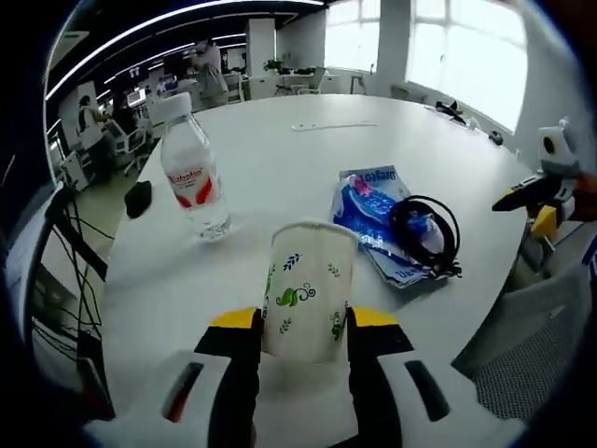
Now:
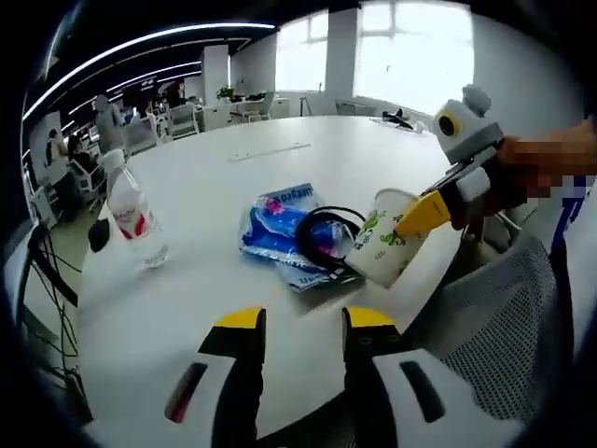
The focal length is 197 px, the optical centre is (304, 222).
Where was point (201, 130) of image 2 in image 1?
[246, 99]
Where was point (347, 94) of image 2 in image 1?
[400, 79]
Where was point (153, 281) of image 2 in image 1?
[211, 259]
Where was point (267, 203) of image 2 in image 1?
[355, 182]
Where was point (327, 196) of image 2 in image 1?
[406, 182]
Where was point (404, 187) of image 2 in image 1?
[474, 183]
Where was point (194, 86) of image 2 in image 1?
[238, 58]
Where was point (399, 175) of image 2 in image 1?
[465, 172]
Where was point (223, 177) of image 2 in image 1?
[290, 146]
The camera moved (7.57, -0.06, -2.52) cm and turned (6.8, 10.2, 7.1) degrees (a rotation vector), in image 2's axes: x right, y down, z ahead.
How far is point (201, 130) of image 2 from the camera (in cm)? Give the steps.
In image 1: (246, 99)
Lens distortion: too large to triangulate
Depth by eye: about 263.9 cm
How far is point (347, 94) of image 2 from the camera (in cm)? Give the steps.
In image 1: (400, 79)
Lens distortion: too large to triangulate
Depth by eye: about 269.3 cm
